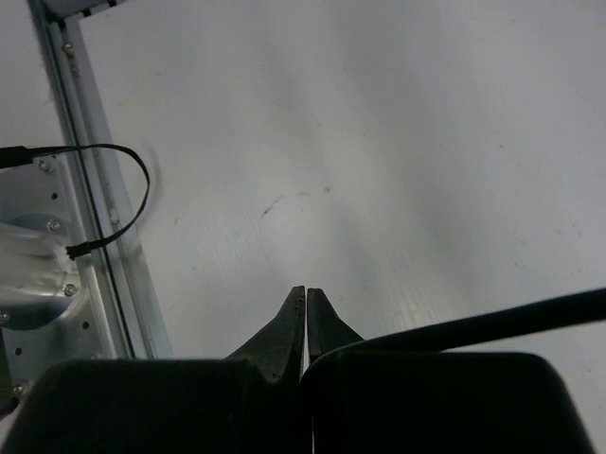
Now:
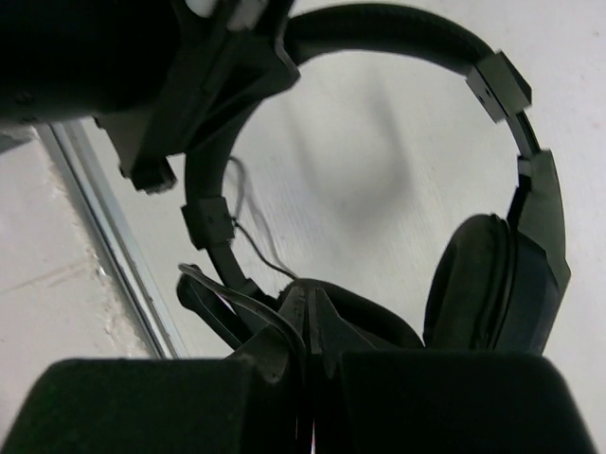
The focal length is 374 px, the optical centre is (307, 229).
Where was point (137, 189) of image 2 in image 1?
moved
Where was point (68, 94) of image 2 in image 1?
moved
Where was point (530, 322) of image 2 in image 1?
moved
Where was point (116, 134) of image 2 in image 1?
moved
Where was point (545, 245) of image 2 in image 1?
out of view
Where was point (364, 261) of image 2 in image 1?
out of view
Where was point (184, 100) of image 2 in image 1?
moved
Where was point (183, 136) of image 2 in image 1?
moved
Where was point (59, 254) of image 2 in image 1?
out of view
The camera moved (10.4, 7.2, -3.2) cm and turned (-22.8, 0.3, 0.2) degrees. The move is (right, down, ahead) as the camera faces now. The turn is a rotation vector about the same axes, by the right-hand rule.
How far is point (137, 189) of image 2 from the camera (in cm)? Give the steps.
Same point in image 1: it moved, so can't triangulate
Estimated depth ≈ 12.4 cm
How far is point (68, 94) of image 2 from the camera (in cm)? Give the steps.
Same point in image 1: it moved, so can't triangulate
Estimated depth ≈ 8.5 cm
